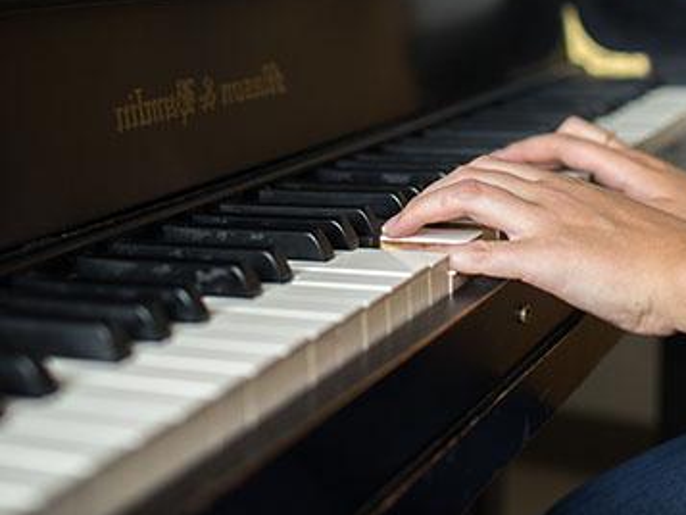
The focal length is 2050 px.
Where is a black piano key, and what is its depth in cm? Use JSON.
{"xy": [106, 291], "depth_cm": 87.7}
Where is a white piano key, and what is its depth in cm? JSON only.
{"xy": [145, 379], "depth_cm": 80.0}
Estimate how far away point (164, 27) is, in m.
1.089
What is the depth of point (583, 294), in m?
0.971
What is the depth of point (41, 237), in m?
0.967
